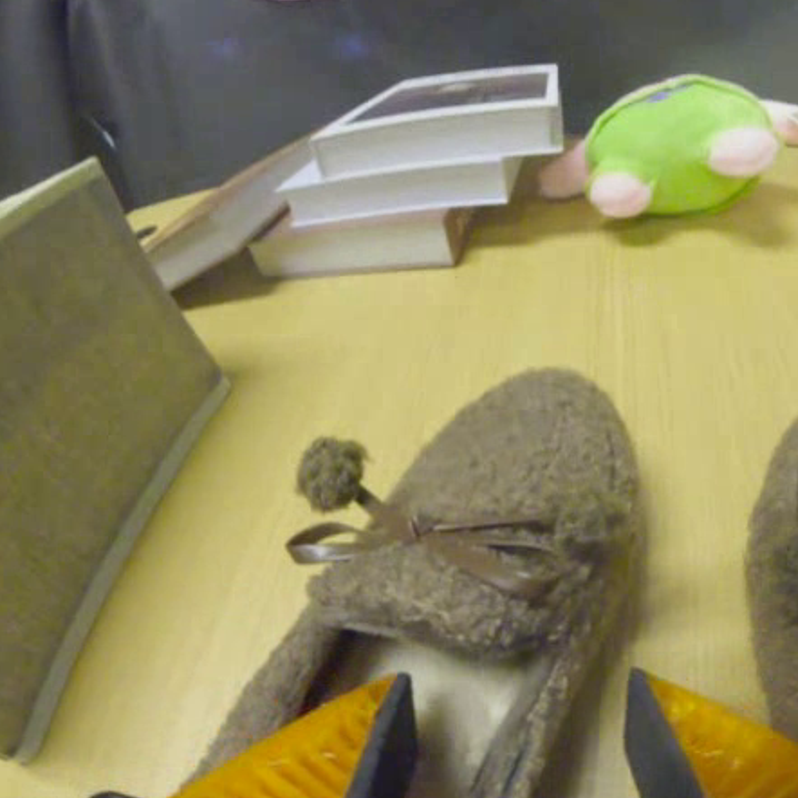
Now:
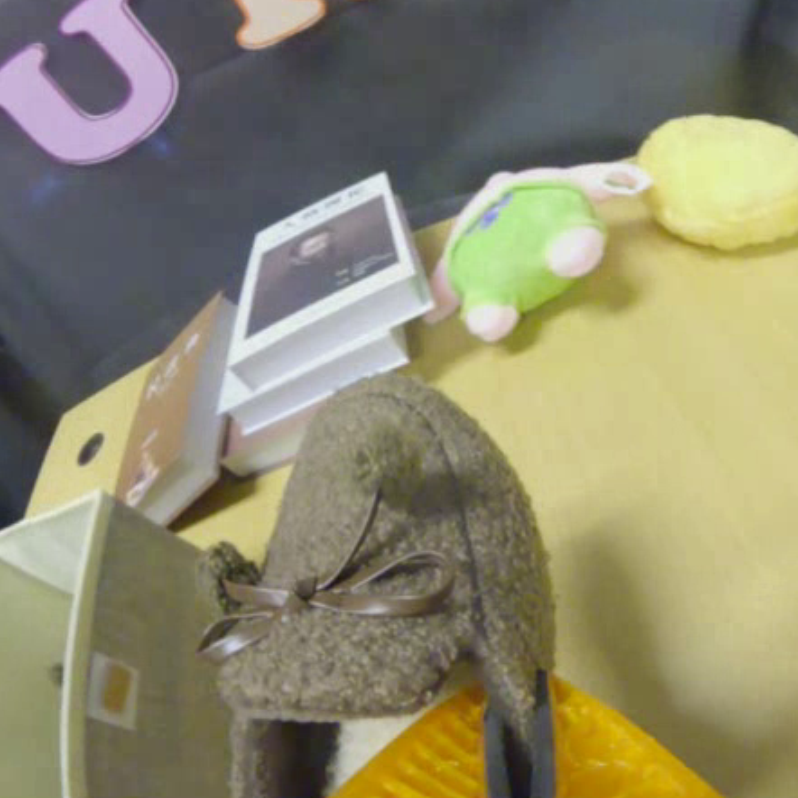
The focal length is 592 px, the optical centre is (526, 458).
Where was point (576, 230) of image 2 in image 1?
[752, 131]
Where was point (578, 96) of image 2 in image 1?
[780, 72]
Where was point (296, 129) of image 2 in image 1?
[491, 15]
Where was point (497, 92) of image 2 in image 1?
[704, 43]
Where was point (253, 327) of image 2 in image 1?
[356, 120]
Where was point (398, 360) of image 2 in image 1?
[493, 201]
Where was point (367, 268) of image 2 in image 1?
[504, 97]
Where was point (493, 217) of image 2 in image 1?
[662, 98]
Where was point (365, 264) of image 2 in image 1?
[503, 96]
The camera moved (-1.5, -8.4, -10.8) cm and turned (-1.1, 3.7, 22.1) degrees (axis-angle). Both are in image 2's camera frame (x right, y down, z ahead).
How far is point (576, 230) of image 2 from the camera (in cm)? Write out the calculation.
In image 1: (752, 131)
Lens distortion: too large to triangulate
Estimated depth ≈ 41.5 cm
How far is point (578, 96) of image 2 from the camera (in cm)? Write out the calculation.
In image 1: (780, 72)
Lens distortion: too large to triangulate
Estimated depth ≈ 64.5 cm
